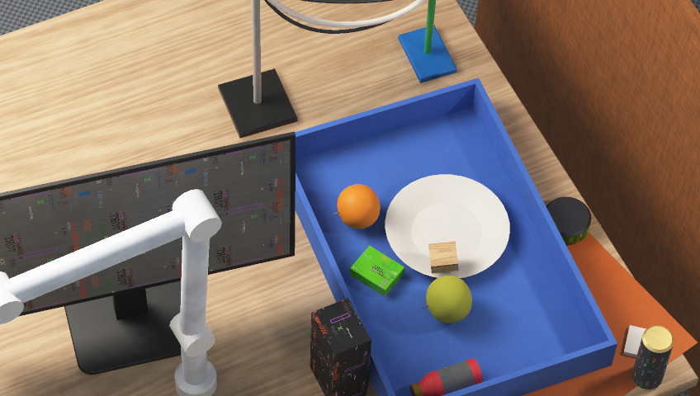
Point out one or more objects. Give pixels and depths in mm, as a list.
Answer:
- can [570,219]: 3749 mm

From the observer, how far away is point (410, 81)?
395.7 cm

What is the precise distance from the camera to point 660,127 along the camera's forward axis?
3.978 m

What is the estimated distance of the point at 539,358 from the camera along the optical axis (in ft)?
11.894

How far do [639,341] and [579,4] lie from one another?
0.795m

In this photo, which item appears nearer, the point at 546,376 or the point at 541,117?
the point at 546,376

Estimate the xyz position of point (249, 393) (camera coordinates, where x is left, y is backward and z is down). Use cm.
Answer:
(17.0, -357.8, 33.2)

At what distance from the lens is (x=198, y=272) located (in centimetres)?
326.0

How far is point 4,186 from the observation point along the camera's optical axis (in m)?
3.800

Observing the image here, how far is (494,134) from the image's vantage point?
3.840 meters

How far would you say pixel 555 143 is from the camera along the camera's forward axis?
451.3cm

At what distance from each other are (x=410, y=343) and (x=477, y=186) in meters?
0.339

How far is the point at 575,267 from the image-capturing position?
364.5 centimetres

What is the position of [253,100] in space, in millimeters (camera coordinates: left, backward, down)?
(180, -3904, -181)

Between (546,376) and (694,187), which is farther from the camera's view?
(694,187)

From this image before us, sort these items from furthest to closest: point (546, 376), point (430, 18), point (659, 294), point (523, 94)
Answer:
point (523, 94), point (659, 294), point (430, 18), point (546, 376)

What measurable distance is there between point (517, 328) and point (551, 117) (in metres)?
0.927

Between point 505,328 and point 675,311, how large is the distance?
2.250ft
